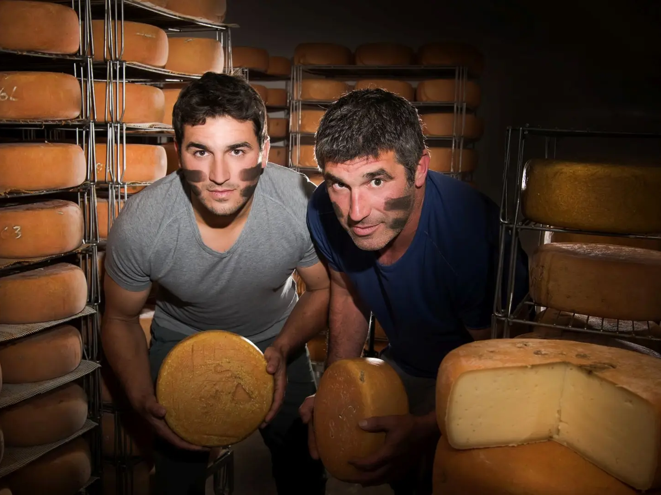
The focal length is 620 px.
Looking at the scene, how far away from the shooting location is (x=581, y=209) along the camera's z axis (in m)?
1.27

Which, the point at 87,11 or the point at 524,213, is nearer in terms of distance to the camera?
the point at 524,213

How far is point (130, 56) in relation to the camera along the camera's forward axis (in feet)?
8.00

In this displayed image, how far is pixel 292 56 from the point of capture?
563 centimetres

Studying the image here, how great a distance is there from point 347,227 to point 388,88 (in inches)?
132

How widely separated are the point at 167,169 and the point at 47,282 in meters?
1.03

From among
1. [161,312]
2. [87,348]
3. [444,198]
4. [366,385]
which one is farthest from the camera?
[87,348]

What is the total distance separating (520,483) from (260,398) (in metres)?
0.73

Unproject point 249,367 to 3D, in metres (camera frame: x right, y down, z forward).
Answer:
(-0.20, 0.29, 1.51)

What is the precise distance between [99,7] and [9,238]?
43.2 inches

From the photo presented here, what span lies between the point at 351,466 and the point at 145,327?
1320 millimetres

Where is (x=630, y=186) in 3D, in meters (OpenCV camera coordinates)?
(0.58, -0.12, 1.24)

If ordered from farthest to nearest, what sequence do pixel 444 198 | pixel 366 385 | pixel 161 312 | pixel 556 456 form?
1. pixel 161 312
2. pixel 444 198
3. pixel 366 385
4. pixel 556 456

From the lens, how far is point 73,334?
7.17 ft

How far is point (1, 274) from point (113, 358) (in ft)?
2.06

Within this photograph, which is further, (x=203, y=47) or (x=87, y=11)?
(x=203, y=47)

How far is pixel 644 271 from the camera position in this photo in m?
1.34

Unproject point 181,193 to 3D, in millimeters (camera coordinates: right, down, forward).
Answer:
(-433, -158, 1785)

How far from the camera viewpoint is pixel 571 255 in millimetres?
1369

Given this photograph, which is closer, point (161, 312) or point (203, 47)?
point (161, 312)

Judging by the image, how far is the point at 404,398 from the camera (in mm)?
1308

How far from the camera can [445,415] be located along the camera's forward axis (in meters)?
1.05

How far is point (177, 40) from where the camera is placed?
9.08 feet
